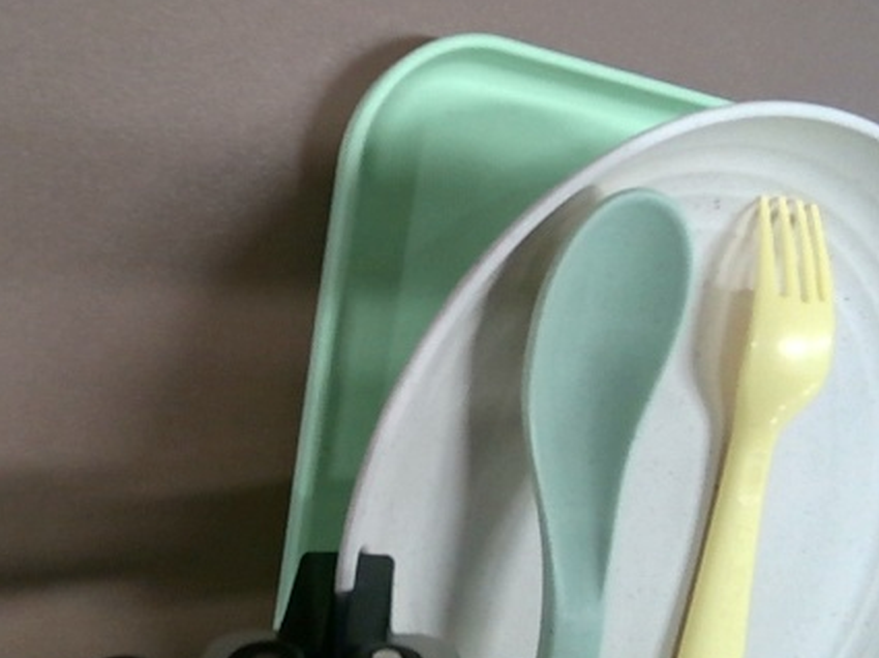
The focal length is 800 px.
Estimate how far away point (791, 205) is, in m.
0.181
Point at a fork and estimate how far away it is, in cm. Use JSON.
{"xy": [791, 330], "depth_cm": 18.3}
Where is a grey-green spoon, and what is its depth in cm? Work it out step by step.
Pixel: (611, 301)
Endpoints: (544, 579), (639, 191)
Size in pixels = √((639 − 544)² + (579 − 191)²) = 399 px
Physical size ≈ 7.8 cm
Depth = focal length × physical size / size in pixels = 800 × 7.8 / 399 = 15.6 cm
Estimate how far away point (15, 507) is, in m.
0.173
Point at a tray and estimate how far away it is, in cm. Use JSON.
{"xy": [478, 123], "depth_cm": 19.6}
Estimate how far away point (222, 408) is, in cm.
18.9
